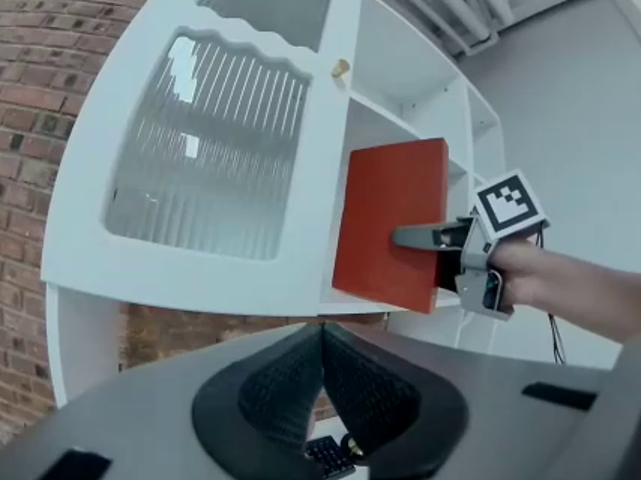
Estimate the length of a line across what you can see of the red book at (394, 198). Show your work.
Real size ≈ 25.1 cm
Endpoints: (382, 301), (402, 143)
Size in the image = sqrt((402 - 382)^2 + (301 - 143)^2) = 159 px
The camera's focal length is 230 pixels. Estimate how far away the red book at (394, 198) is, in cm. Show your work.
Distance from the camera = focal length * real size / size in the image = 230 * 25.1 / 159 = 36.3 cm
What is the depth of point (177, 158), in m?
0.21
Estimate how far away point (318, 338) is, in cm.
10.0
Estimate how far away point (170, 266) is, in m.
0.19
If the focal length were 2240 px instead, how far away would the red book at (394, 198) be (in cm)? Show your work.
Distance from the camera = focal length * real size / size in the image = 2240 * 25.1 / 159 = 353.6 cm
